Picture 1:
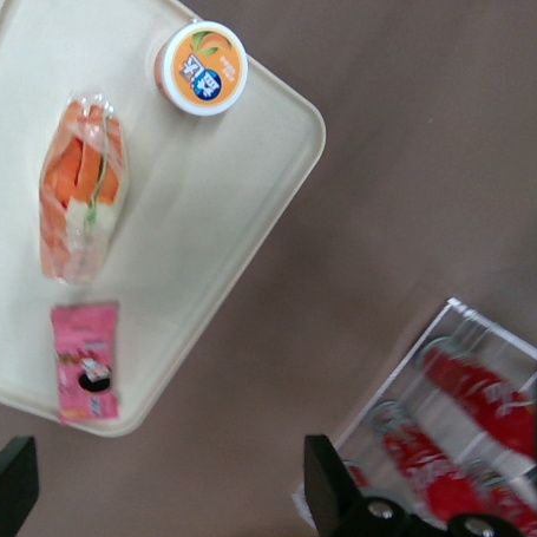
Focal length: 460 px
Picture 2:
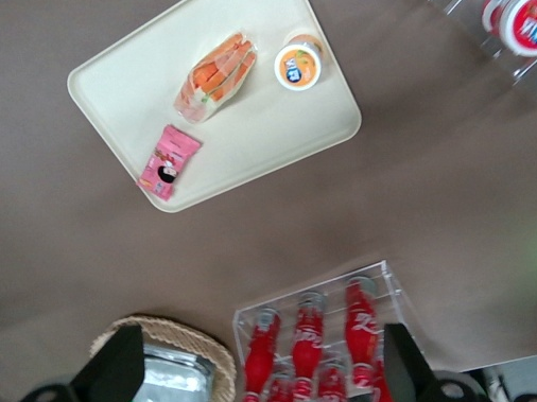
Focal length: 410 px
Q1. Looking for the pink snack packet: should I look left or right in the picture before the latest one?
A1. Left

